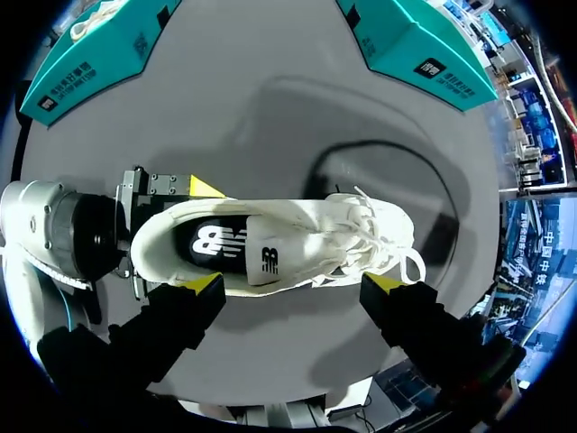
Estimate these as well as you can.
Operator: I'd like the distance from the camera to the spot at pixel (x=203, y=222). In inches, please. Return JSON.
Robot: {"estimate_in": 6.6}
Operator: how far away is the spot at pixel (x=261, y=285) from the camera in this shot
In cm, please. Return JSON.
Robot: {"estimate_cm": 13.2}
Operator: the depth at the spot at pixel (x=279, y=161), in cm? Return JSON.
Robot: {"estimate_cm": 22.8}
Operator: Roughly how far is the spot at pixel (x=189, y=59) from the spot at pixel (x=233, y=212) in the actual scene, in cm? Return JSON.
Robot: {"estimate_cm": 27.5}
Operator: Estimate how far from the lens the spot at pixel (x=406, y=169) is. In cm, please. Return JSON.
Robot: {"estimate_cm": 26.8}
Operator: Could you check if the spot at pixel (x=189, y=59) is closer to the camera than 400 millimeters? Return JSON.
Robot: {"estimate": true}
